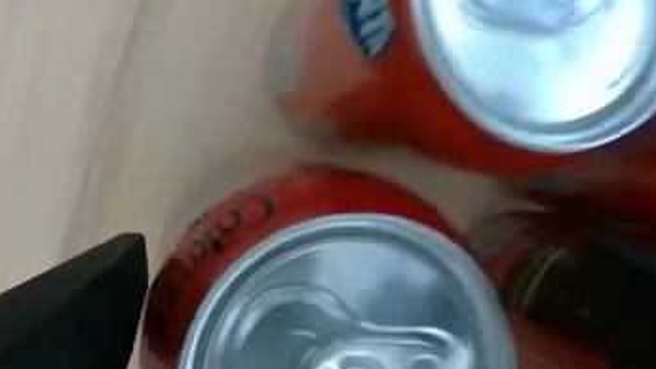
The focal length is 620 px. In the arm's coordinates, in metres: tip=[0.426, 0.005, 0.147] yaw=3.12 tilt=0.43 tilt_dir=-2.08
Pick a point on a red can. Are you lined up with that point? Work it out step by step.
Red can: pixel (335, 345)
Where the gripper would land: (370, 253)
Gap right in the picture ≈ -0.011 m
Gap up in the picture ≈ -0.010 m
Picture right, in the arm's axes = (cos(yaw), sin(yaw)) = (cos(3.12), sin(3.12)) = (-1.000, 0.022)
Picture up, in the arm's axes = (-sin(yaw), cos(yaw)) = (-0.022, -1.000)
Move = gap right × picture right + gap up × picture up = -0.011 × (-1.000, 0.022) + (-0.010) × (-0.022, -1.000) = (0.011, 0.010) m
Goal = tip + move = (0.426, 0.005) + (0.011, 0.010) = (0.437, 0.015) m
Distance to move = √(0.011² + 0.010²) = 0.015 m
Lined up (within 0.02 m)? 0.015 < 0.02, so yes
